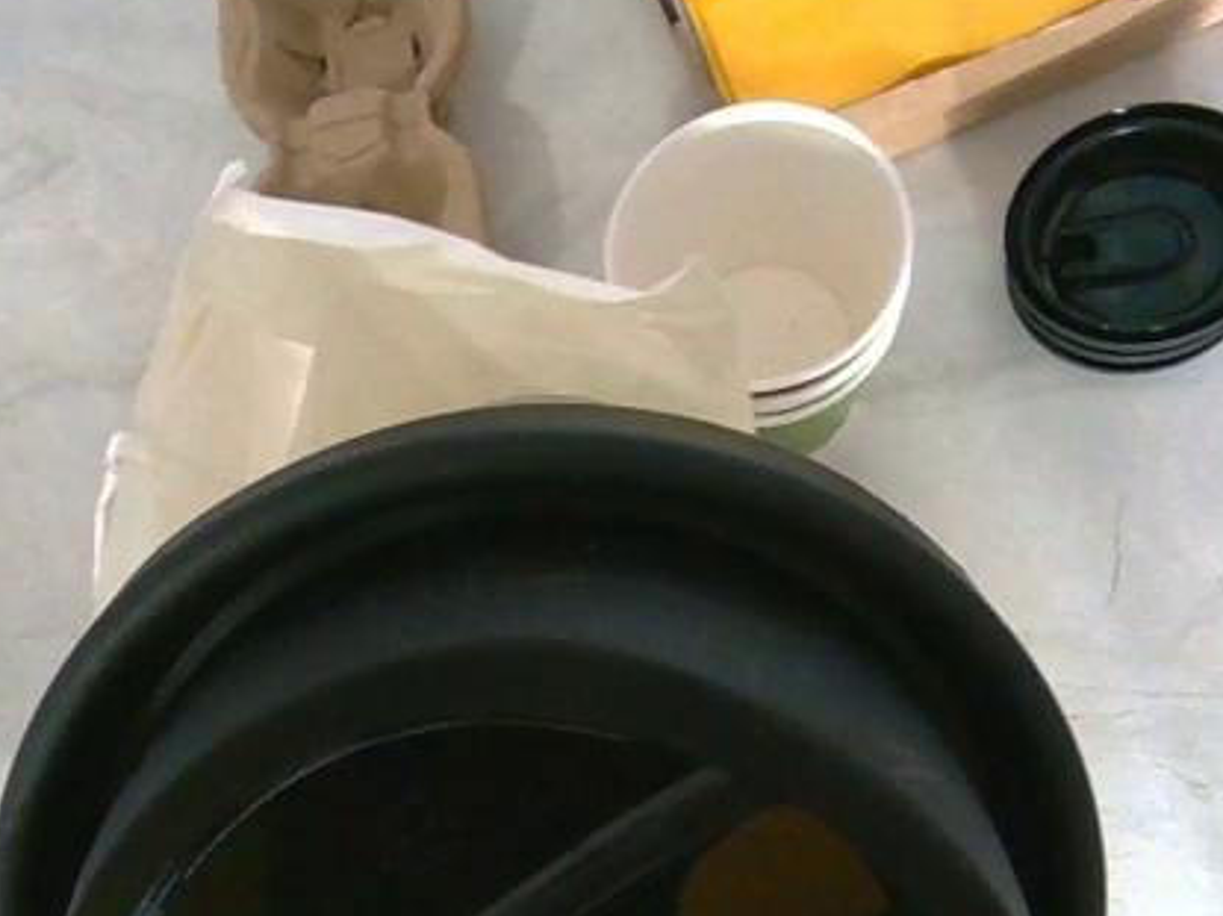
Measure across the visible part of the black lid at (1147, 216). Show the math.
Physical size ≈ 9.2 cm
Edge pixels: (1147, 107), (1147, 366)
Size in the image = 366 − 107 = 259 px
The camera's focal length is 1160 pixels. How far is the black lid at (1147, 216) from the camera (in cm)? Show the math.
Distance from the camera = focal length × physical size ÷ size in the image = 1160 × 9.2 ÷ 259 = 41.2 cm
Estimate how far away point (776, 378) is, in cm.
33.1
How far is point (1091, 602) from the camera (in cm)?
43.5
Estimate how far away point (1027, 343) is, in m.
0.452
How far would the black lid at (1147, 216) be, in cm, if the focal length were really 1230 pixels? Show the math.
Distance from the camera = focal length × physical size ÷ size in the image = 1230 × 9.2 ÷ 259 = 43.7 cm
